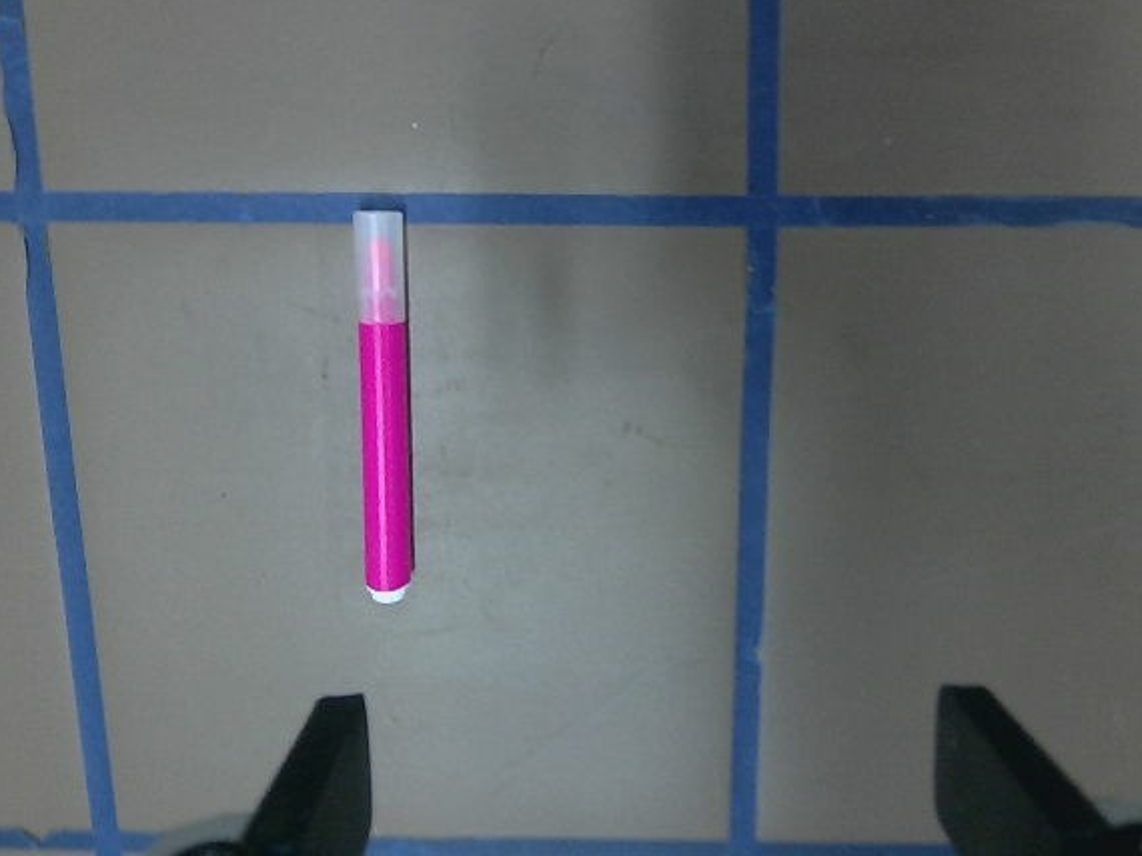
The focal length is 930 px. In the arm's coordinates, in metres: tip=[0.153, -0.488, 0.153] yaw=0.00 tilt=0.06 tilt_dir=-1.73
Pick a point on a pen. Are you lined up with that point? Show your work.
Pen: pixel (379, 229)
Going straight down, the gripper lands at: (617, 463)
Gap right in the image ≈ -0.076 m
Gap up in the image ≈ 0.082 m
Image right, in the arm's axes = (cos(yaw), sin(yaw)) = (cos(0.00), sin(0.00)) = (1.000, 0.000)
Image up, in the arm's axes = (-sin(yaw), cos(yaw)) = (0.000, 1.000)
Move = gap right * image right + gap up * image up = -0.076 * (1.000, 0.000) + 0.082 * (0.000, 1.000) = (-0.076, 0.082) m
Target = tip + move = (0.153, -0.488) + (-0.076, 0.082) = (0.077, -0.406) m
Length of the move = sqrt((-0.076)^2 + 0.082^2) = 0.112 m
Lined up (within 0.02 m)? 0.112 >= 0.02, so no
